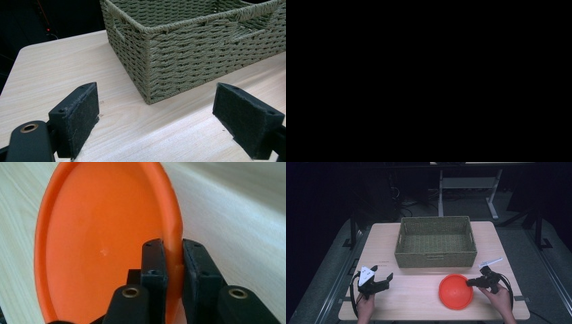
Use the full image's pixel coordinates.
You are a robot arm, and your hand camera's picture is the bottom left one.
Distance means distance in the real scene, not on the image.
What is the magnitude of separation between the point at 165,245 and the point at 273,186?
98 millimetres

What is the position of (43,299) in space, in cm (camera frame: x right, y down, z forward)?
(-8.1, 4.6, 18.2)

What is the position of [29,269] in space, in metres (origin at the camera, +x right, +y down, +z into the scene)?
(-0.109, 0.025, 0.215)

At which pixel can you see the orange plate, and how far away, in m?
(101,245), 0.162 m

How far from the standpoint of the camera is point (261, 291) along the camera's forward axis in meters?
0.13

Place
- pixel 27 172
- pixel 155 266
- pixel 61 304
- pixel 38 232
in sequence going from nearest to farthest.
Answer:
pixel 155 266 → pixel 61 304 → pixel 38 232 → pixel 27 172

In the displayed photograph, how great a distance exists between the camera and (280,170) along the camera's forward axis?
14.3cm

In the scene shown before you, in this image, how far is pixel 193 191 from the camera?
16.6 centimetres

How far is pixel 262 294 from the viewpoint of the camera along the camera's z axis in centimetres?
12.5

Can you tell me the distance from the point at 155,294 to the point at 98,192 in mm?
111

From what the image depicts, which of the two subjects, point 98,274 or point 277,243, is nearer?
point 277,243

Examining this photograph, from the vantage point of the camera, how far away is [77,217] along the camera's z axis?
0.18 metres

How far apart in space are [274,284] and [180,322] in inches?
2.34

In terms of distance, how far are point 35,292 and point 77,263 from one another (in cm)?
6.0

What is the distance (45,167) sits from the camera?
0.860 ft

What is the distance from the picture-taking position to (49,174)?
254mm

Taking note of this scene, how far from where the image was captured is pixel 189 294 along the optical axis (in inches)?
3.11

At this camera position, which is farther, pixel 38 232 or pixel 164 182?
pixel 38 232
